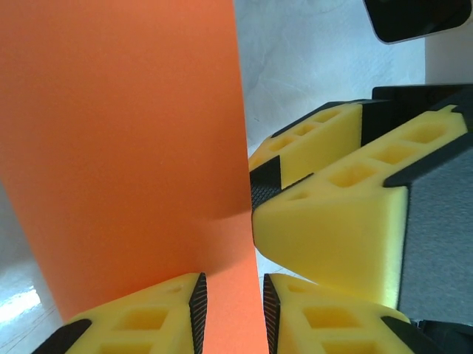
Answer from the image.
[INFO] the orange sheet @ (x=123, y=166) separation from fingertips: 2.0 inches.
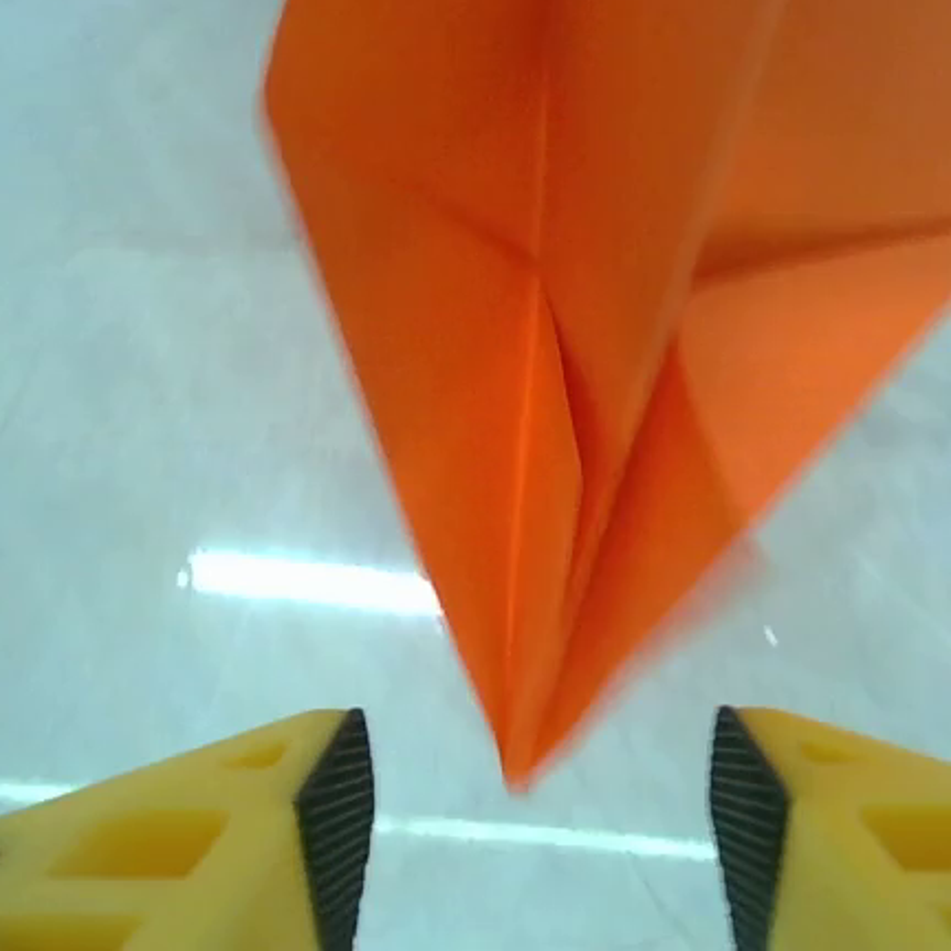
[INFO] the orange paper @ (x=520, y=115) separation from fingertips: 3.2 inches.
